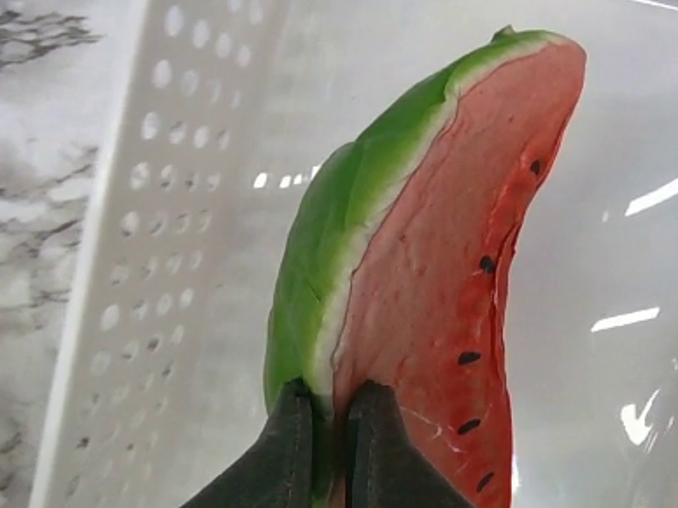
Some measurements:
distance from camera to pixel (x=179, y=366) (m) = 0.27
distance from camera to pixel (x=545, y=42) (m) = 0.15
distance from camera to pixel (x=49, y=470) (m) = 0.21
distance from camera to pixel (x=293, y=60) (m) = 0.26
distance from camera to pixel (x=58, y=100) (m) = 0.29
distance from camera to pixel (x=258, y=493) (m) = 0.09
